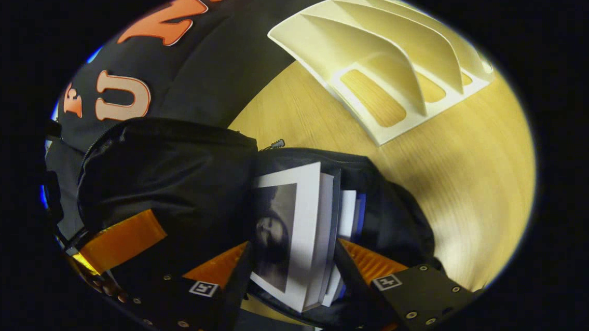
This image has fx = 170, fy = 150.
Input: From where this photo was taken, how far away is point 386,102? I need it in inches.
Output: That's 8.0 inches.
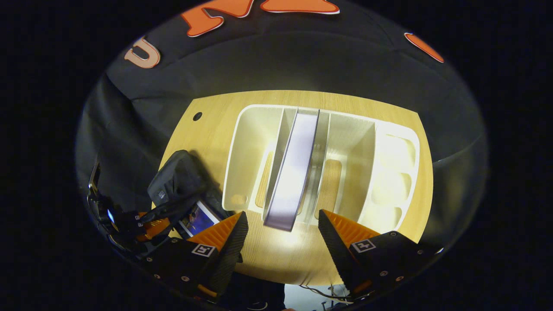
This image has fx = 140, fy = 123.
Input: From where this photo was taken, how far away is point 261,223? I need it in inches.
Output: That's 13.2 inches.
